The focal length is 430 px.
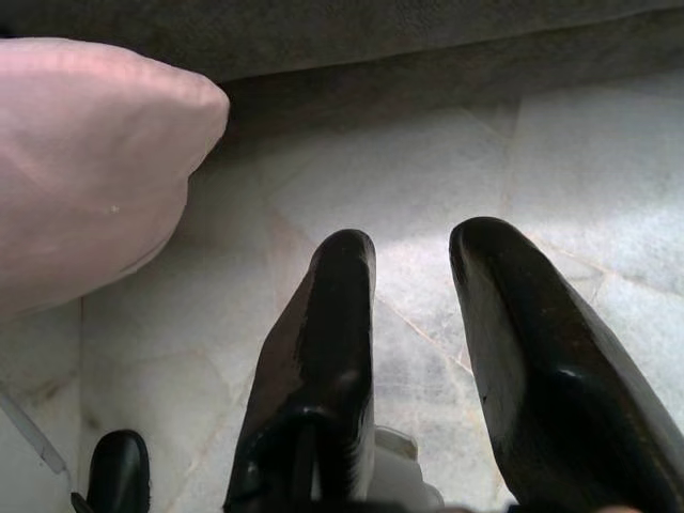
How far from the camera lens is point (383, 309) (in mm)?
557

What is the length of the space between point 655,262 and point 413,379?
0.347 metres

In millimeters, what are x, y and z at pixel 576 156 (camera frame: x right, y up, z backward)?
(319, 122, -590)

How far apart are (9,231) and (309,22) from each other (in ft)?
0.847

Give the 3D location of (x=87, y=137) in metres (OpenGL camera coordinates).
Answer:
(-0.159, 0.067, -0.265)

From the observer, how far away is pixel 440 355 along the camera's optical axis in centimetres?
53.4

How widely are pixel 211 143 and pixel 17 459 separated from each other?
515 millimetres

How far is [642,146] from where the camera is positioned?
1.932 ft

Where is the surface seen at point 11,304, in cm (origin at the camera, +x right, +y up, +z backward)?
(-26.4, -4.7, -33.9)

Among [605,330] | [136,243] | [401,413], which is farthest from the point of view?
[401,413]

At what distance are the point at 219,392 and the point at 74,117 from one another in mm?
398

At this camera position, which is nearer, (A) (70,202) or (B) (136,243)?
(A) (70,202)

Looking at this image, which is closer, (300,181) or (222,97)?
(222,97)

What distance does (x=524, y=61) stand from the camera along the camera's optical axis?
46.5cm

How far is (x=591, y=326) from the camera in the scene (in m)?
0.062

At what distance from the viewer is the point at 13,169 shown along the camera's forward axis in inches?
10.50

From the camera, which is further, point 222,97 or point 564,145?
point 564,145

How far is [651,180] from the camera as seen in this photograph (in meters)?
0.577

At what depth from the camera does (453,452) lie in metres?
0.507

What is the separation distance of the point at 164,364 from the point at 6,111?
1.312ft

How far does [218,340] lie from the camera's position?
569mm

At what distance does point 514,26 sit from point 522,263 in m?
0.376

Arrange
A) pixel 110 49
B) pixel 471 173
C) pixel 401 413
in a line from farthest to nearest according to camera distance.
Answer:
pixel 471 173 → pixel 401 413 → pixel 110 49
